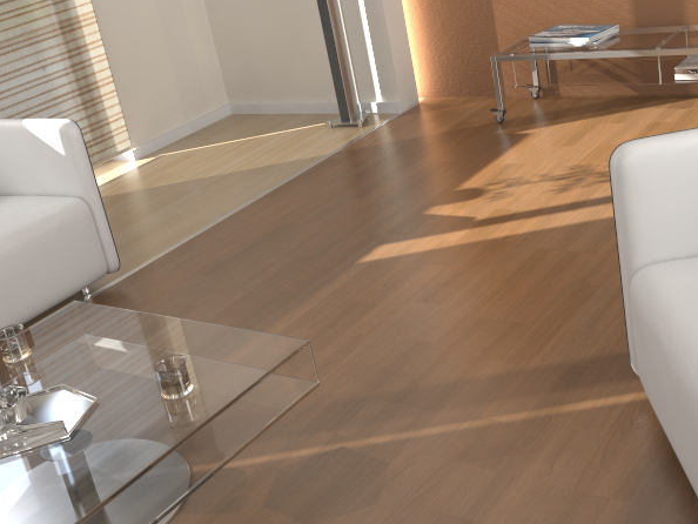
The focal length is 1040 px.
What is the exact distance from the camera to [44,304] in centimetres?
366

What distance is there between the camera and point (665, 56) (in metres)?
4.78

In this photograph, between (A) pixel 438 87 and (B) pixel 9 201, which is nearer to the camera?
(B) pixel 9 201

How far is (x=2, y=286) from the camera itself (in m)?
3.51

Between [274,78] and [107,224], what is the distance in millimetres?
2262

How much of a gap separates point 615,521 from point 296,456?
2.69 feet

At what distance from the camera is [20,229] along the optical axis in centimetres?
358

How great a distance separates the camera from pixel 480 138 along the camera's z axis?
188 inches

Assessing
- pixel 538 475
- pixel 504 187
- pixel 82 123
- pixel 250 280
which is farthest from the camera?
pixel 82 123

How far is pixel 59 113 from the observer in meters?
5.17

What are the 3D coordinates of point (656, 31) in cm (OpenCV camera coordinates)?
(134, -101, 457)

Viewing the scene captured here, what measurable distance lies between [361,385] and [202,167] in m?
2.58

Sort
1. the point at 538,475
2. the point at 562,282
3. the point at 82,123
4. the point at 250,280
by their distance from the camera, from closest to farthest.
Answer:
the point at 538,475, the point at 562,282, the point at 250,280, the point at 82,123

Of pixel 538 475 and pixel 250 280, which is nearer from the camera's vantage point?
pixel 538 475

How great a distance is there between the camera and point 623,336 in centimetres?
288

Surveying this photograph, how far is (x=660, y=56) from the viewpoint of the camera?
15.7 ft

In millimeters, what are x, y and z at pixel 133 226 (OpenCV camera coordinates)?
(-951, -158, 4575)

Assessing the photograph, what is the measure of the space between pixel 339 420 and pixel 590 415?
647 millimetres

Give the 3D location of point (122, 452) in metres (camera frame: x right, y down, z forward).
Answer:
(-0.48, 0.41, 2.22)

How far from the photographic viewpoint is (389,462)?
2532mm

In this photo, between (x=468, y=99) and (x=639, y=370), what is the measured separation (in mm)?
3196

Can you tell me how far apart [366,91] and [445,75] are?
43 cm

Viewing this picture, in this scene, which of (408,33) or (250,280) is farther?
(408,33)
